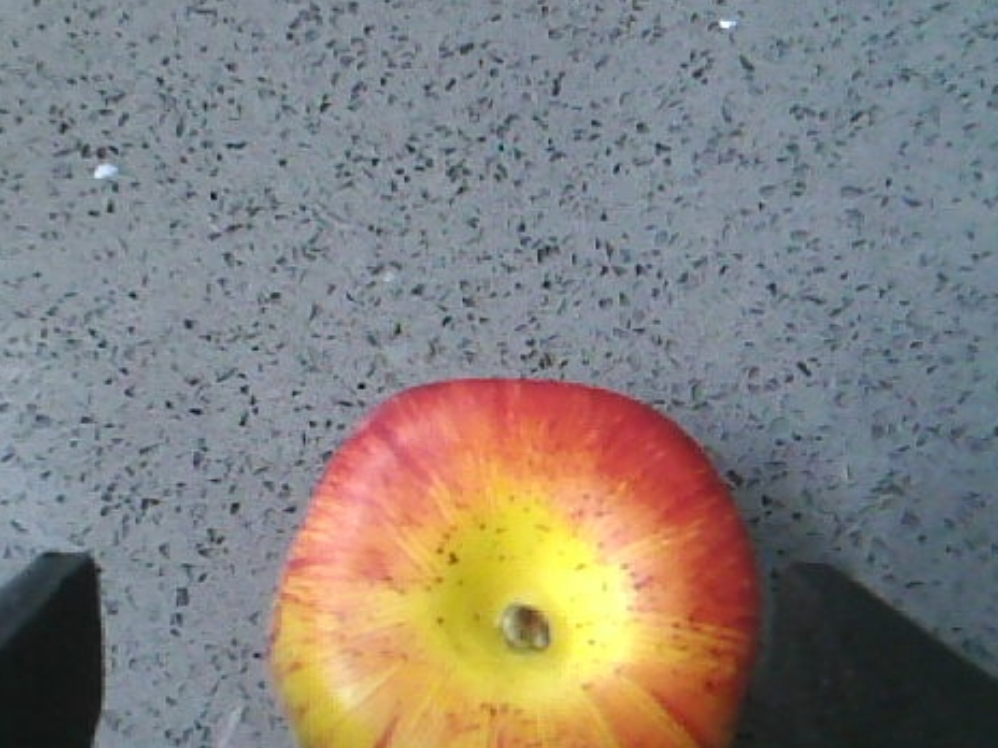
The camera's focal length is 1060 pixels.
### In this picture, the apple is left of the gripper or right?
right

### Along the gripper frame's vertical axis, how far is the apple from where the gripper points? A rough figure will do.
down 0.01 metres

